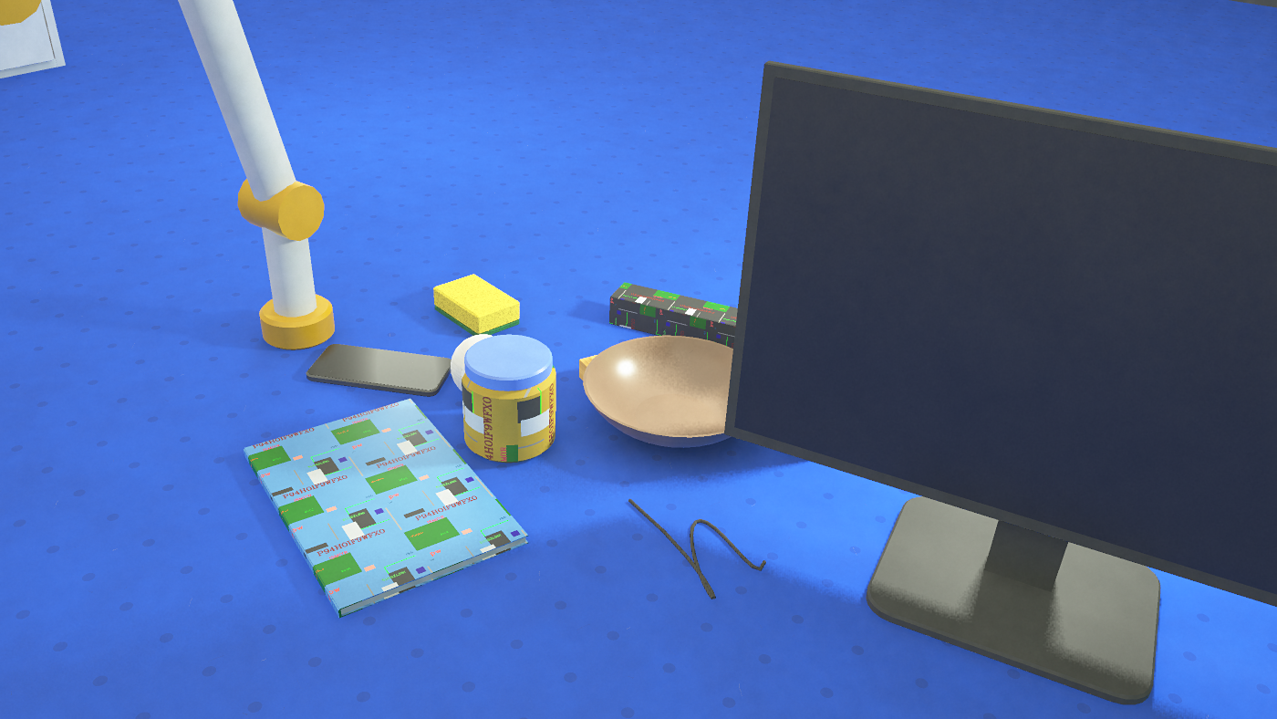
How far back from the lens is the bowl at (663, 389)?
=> It's roughly 111.0 cm from the lens.
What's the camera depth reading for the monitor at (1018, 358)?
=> 77.2 cm or so.
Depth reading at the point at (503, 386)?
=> It's about 94.7 cm away.
